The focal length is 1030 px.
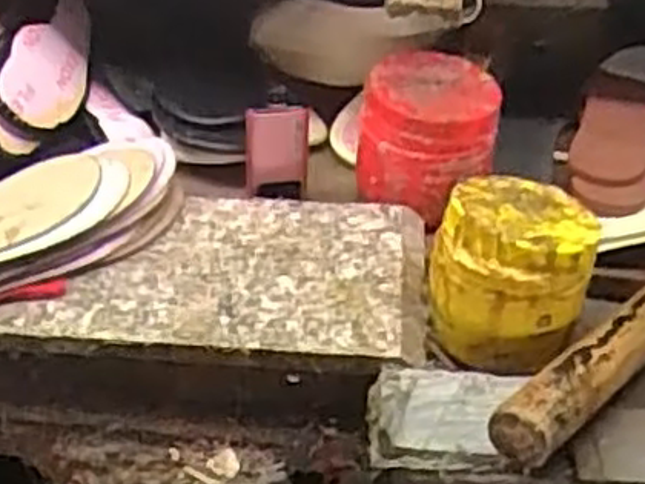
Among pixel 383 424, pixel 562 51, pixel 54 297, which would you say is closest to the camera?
pixel 383 424

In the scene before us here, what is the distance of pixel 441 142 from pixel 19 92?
32.4 cm

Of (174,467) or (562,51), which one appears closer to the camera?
(174,467)

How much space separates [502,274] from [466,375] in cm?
6.7

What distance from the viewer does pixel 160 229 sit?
71.4 cm

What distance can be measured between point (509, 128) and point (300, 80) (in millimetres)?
186

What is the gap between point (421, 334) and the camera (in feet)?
2.176

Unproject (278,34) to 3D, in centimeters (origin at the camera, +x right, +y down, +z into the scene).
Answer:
(-3.9, -18.2, 90.7)

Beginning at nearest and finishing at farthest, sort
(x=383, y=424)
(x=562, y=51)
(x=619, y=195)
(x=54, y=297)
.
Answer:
(x=383, y=424)
(x=54, y=297)
(x=619, y=195)
(x=562, y=51)

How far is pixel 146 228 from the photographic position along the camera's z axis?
709 mm

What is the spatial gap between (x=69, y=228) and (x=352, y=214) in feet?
0.651

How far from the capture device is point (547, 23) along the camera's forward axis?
109.1cm

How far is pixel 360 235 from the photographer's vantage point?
0.723 metres

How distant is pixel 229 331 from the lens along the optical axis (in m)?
0.653

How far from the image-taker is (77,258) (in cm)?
68.5

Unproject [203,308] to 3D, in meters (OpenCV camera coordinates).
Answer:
(-0.077, 0.043, 0.668)

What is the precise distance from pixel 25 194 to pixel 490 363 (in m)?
0.331

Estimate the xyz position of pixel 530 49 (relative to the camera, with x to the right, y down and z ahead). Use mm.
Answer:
(210, -196, 1070)

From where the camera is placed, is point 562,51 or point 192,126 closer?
point 192,126

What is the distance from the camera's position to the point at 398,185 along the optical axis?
75.1 cm

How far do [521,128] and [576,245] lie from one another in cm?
28.3

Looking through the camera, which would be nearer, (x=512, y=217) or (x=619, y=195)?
(x=512, y=217)

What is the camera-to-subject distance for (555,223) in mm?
638
